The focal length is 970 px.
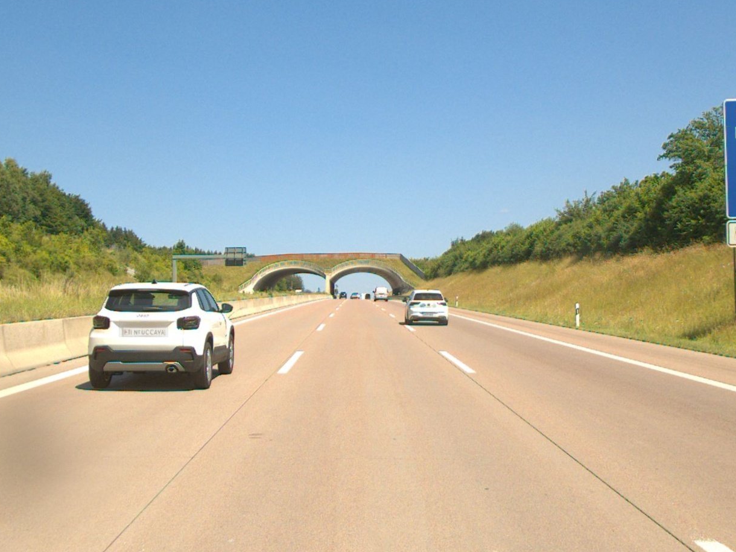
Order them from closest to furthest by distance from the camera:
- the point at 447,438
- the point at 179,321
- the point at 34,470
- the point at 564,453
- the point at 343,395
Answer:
the point at 34,470, the point at 564,453, the point at 447,438, the point at 179,321, the point at 343,395

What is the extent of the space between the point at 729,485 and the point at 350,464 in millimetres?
3113

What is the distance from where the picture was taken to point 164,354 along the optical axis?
12.1m

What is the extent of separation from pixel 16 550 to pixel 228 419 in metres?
5.63

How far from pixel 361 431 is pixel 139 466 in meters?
2.79

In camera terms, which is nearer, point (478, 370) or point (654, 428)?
point (654, 428)

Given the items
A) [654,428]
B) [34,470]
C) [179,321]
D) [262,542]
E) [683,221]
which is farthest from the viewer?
[683,221]

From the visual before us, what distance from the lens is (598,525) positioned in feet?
20.7

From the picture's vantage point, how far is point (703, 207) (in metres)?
53.3

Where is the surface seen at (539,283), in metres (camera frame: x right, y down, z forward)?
(13.66, 0.55, 77.46)

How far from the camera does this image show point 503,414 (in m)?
12.0

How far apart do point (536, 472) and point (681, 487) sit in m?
1.19

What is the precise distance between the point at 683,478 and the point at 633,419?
141 inches

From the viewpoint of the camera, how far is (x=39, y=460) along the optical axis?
8.62 metres

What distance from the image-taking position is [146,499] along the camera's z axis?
7117 millimetres

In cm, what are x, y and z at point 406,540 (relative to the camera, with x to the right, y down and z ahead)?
(24, 155, 598)

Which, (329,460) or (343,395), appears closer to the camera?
(329,460)

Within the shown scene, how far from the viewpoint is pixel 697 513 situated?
676 centimetres

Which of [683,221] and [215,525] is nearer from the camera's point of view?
[215,525]

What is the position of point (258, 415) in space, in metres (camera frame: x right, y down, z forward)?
(-1.31, 1.60, 11.65)

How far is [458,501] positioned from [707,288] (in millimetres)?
34464

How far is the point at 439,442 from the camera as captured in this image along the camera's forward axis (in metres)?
9.79

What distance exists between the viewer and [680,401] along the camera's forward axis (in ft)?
44.2
